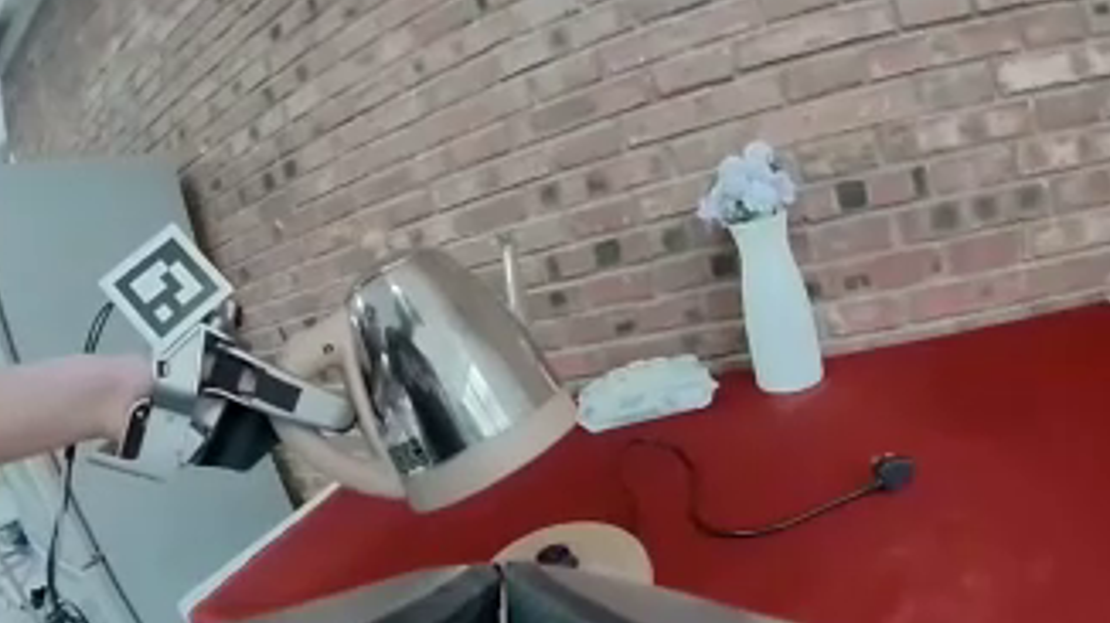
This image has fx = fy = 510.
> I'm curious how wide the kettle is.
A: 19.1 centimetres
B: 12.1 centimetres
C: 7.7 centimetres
A
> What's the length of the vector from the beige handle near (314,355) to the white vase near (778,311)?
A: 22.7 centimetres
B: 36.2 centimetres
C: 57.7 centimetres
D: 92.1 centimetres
C
